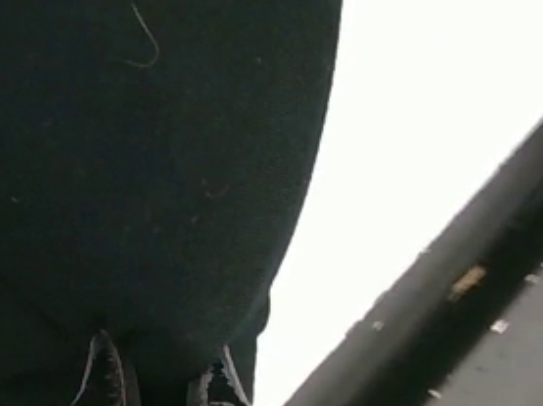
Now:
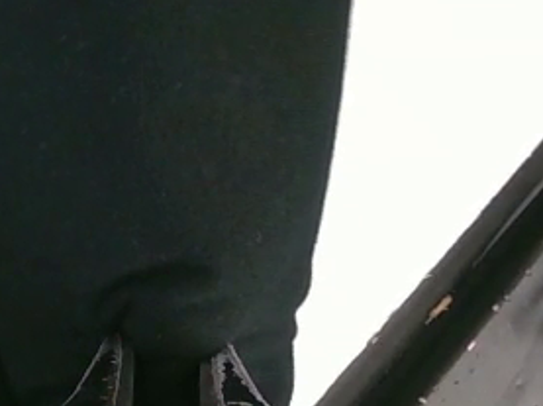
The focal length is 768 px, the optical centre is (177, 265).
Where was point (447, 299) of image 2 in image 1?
[477, 270]
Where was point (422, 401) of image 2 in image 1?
[432, 393]
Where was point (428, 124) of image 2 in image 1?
[407, 68]
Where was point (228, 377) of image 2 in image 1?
on the gripper
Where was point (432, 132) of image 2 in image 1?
[414, 77]
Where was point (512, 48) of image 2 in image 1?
out of view
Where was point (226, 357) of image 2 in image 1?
on the gripper
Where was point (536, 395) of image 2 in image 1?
out of view
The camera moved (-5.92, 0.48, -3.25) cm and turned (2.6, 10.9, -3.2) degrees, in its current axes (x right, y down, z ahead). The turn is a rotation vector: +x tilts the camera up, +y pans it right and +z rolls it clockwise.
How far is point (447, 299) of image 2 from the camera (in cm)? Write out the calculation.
In image 1: (477, 270)
Lens distortion: small
Without the rotation = (477, 270) rotated by (-2.6, -10.9, 3.2) degrees = (317, 316)
Shift in x = 317 - 447 = -130 px
Pixels from centre = 317 - 177 = 140 px
Depth = (focal length · move right - pixels from centre · move ahead) / shift = (768 · (-5.92) - 140 · (-3.25)) / (-130) = (-4546.56 - (-455)) / (-130) = -4091.56 / (-130) = 31.5 cm
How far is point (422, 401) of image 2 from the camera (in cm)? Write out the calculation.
In image 1: (432, 393)
Lens distortion: small
Without the rotation = (432, 393) rotated by (-2.6, -10.9, 3.2) degrees = (271, 433)
Shift in x = 271 - 422 = -151 px
Pixels from centre = 271 - 177 = 94 px
Depth = (focal length · move right - pixels from centre · move ahead) / shift = (768 · (-5.92) - 94 · (-3.25)) / (-151) = (-4546.56 - (-305.5)) / (-151) = -4241.06 / (-151) = 28.1 cm
